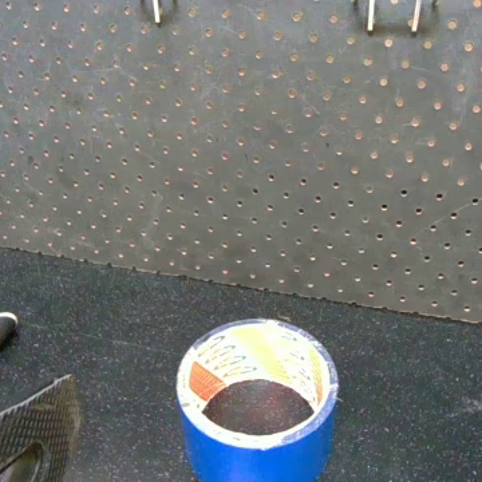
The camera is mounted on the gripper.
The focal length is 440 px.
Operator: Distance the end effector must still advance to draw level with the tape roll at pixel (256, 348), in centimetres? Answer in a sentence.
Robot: In the gripper's forward direction, the gap from the tips to the tape roll at pixel (256, 348) measures 14.8 cm.
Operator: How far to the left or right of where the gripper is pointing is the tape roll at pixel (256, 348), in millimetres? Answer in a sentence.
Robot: Lining my fingers up with the tape roll at pixel (256, 348) takes a sideways move of 22 mm left.
